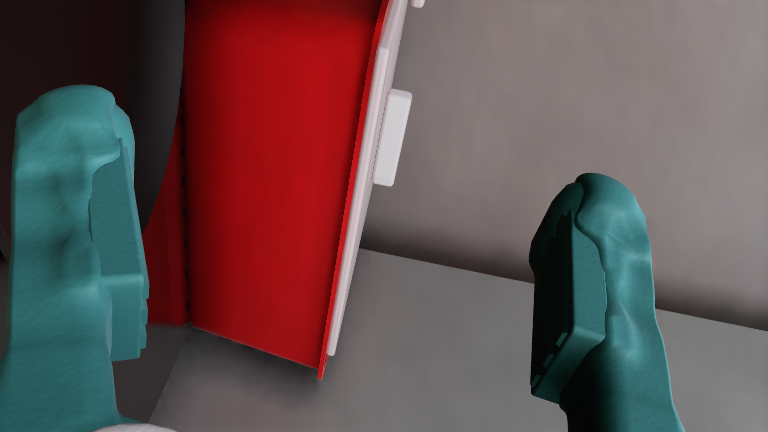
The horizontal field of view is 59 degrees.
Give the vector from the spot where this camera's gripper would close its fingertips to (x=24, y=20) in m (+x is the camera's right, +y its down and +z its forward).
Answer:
(-0.127, -0.066, 0.130)

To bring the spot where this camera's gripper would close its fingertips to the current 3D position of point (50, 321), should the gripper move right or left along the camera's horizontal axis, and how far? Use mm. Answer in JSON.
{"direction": "left", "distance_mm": 31}

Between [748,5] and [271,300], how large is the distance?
1.788 ft

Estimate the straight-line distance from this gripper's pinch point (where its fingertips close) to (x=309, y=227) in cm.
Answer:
41.7

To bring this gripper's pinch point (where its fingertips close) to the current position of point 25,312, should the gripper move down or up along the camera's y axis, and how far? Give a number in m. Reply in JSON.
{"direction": "down", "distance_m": 0.017}

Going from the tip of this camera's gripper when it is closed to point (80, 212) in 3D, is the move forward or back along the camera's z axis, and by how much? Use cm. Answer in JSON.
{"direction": "back", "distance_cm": 3.4}

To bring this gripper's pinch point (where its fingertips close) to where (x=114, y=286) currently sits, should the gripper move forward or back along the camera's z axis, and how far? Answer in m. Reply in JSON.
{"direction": "back", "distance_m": 0.041}

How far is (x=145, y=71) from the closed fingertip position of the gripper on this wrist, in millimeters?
291

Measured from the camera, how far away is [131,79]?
36.2 centimetres

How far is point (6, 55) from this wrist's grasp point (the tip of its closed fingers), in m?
0.187

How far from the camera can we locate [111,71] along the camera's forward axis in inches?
13.24

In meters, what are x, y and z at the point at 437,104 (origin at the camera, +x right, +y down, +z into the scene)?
(0.062, -0.129, 0.785)

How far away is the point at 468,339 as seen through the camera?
29.82 inches

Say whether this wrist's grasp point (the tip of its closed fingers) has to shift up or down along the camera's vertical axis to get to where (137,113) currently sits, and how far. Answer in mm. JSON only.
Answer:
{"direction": "up", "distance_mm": 50}

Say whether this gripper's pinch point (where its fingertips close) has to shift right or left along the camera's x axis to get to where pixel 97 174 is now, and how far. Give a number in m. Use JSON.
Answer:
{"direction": "left", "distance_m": 0.034}

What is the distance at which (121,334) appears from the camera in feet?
0.288

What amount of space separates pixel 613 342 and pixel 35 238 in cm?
7.8

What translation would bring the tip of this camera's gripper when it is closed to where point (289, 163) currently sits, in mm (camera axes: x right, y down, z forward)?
(-63, -32, 379)

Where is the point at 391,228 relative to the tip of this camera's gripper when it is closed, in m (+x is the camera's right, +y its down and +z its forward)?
(0.016, 0.023, 0.787)
